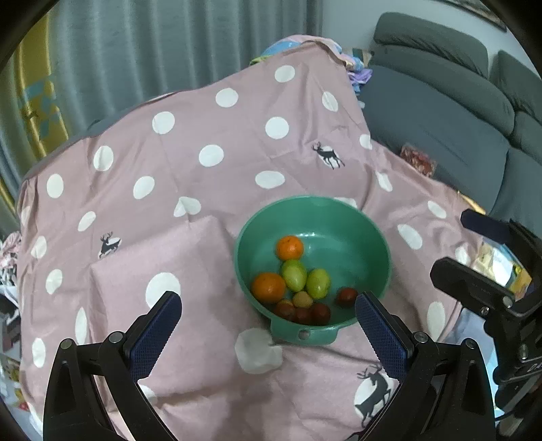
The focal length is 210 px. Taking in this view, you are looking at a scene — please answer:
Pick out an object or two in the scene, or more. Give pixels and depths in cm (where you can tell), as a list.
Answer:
- folded hump (159, 258): 33.0 cm
- grey sofa (440, 112)
- small yellowish fruit (302, 300): 26.6 cm
- green bowl (359, 217): 29.4 cm

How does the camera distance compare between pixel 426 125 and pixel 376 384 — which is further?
pixel 426 125

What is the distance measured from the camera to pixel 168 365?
0.22 metres

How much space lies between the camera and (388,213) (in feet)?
1.35

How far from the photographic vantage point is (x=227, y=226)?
14.43 inches

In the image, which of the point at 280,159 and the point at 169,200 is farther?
the point at 280,159

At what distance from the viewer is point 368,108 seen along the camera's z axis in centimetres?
58.0

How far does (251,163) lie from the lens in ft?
1.68

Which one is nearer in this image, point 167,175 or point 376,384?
point 376,384

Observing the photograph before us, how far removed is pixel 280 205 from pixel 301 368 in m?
0.23

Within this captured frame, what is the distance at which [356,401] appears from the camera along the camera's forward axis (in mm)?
184

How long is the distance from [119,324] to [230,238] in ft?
0.82

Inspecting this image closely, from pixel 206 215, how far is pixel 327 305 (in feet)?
0.83

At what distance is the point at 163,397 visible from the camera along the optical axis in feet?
0.62

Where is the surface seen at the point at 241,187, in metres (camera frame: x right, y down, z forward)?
(-0.063, -0.100, 0.459)

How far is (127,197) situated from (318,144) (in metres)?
0.54

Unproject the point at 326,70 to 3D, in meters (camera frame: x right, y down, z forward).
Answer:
(0.175, -0.495, 0.485)

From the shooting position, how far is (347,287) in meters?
0.28
